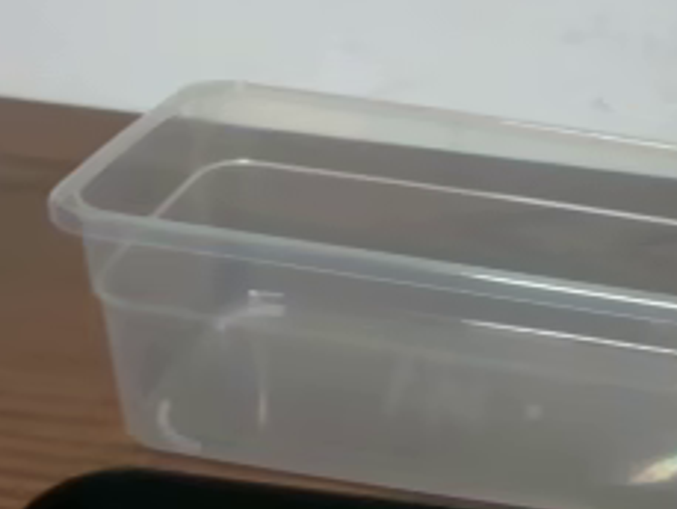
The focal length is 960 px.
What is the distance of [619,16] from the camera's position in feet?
1.85

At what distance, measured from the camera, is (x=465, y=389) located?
0.32 meters

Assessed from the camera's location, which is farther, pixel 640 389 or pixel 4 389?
pixel 4 389

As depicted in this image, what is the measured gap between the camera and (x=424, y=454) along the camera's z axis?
1.107 ft

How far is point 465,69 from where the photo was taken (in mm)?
602

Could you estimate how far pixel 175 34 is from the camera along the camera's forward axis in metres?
0.64

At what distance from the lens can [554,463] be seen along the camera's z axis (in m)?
0.32

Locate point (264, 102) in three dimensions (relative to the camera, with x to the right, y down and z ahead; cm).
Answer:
(-2.8, -6.3, 42.3)

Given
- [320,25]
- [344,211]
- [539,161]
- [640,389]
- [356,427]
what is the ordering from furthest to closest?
[320,25], [344,211], [539,161], [356,427], [640,389]

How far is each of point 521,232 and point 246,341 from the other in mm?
140

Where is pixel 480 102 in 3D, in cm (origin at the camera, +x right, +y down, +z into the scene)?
(9.1, -9.6, 60.9)

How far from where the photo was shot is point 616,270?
15.92 inches

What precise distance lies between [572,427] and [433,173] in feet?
0.47

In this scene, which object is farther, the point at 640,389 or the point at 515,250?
the point at 515,250

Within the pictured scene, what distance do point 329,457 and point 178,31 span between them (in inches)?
14.38

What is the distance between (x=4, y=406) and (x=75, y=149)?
243 mm

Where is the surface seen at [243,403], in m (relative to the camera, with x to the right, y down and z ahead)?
(-0.031, 0.052, 0.346)

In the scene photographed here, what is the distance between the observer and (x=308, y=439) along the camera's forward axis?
34.7cm

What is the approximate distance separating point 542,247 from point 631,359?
0.12 metres

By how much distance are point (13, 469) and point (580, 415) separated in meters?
0.20

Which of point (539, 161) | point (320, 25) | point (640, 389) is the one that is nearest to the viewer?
point (640, 389)

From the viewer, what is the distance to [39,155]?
603 millimetres

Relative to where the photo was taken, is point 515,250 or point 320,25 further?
point 320,25
